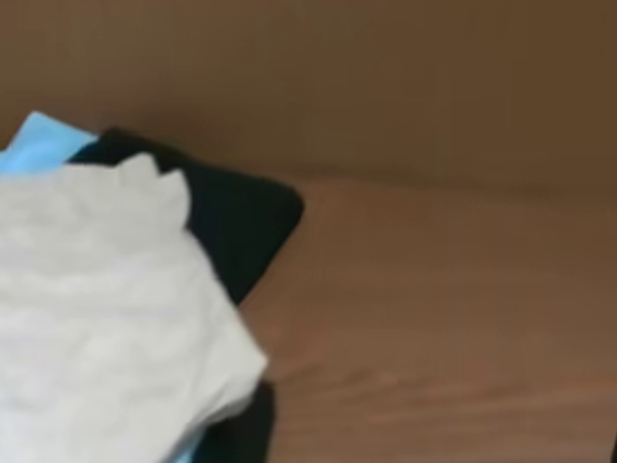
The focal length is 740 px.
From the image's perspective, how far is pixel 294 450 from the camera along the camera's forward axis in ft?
1.172

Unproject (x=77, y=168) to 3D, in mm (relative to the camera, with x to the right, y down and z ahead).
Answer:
(-169, -47, 527)

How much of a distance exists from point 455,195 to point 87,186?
0.299 m

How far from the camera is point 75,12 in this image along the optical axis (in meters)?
0.566

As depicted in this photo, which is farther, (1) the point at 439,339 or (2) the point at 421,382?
(1) the point at 439,339

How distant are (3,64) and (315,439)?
1.389 feet

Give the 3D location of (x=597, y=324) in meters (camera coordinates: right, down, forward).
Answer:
(0.178, 0.056, 0.468)

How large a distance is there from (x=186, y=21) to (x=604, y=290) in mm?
363

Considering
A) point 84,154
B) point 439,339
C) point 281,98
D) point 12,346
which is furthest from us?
point 281,98

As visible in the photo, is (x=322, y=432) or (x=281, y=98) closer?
(x=322, y=432)

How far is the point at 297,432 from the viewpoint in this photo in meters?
0.368

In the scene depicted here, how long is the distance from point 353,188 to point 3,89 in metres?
0.311

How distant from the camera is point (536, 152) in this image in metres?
0.613

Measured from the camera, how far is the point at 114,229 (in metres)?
0.463

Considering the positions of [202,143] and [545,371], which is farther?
[202,143]

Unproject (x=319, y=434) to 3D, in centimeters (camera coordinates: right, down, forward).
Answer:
(0.5, 9.9, 36.8)

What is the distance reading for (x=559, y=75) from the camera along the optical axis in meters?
0.573

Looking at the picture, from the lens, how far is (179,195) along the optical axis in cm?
52.3

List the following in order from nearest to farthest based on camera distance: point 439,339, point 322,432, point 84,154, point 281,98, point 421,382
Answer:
point 322,432, point 421,382, point 439,339, point 84,154, point 281,98

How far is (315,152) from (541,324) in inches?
9.67

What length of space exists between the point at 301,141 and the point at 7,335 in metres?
0.329

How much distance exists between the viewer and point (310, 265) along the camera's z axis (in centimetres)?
50.6

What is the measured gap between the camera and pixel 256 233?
1.700 ft
